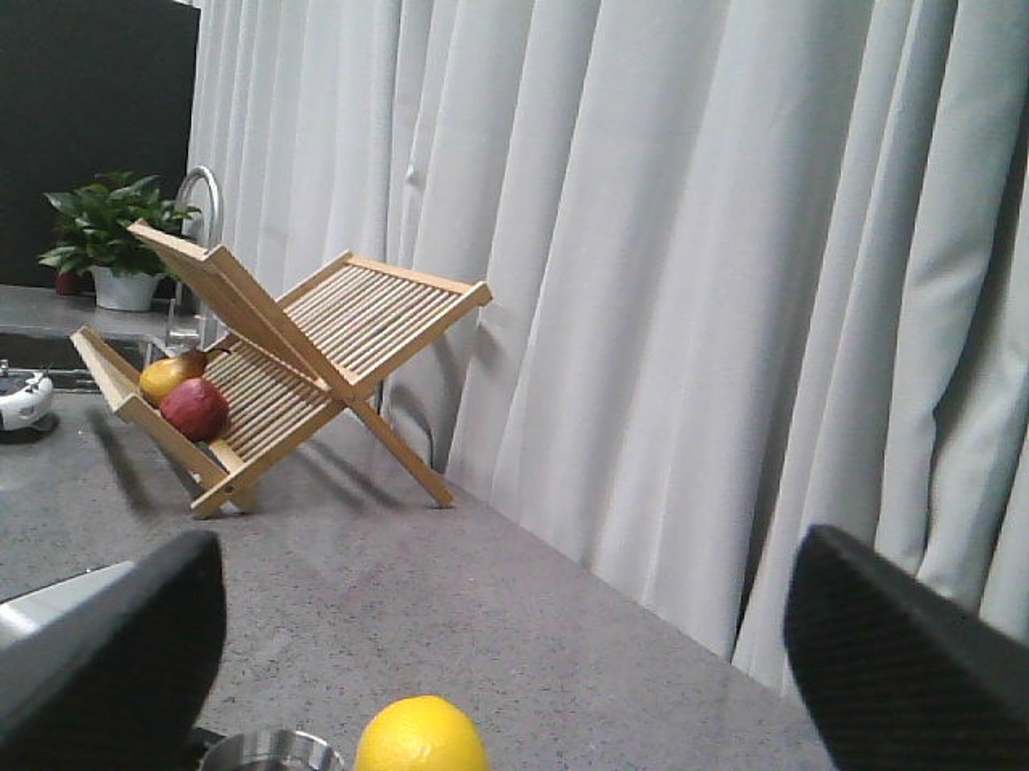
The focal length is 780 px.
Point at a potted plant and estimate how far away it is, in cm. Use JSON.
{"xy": [94, 241], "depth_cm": 193.7}
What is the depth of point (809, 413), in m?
0.616
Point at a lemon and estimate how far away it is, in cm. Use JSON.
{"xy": [420, 734], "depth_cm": 37.7}
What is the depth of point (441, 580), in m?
0.744
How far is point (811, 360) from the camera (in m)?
0.617
